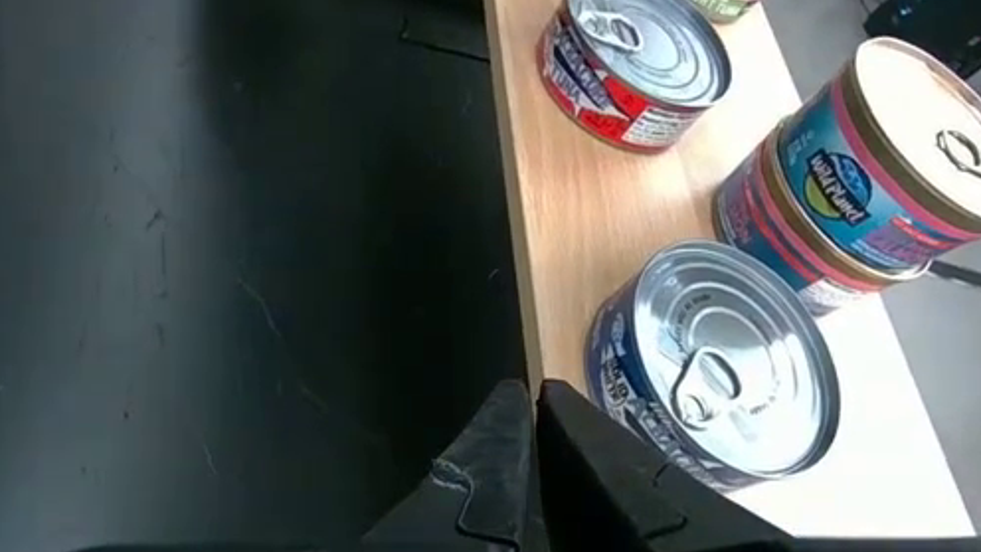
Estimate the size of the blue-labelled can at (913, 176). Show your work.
True size ≈ 7.4 cm
Edges: (825, 88), (974, 238)
Size in pixels = √((974 - 825)² + (238 - 88)²) = 211 px
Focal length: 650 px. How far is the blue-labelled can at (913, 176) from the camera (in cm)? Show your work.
Distance = focal length · true size / size in pixels = 650 · 7.4 / 211 = 22.8 cm
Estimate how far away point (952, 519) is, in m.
0.26
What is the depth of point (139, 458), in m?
0.29
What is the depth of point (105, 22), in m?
0.39
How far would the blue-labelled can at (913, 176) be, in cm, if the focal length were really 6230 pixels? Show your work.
Distance = focal length · true size / size in pixels = 6230 · 7.4 / 211 = 218.5 cm
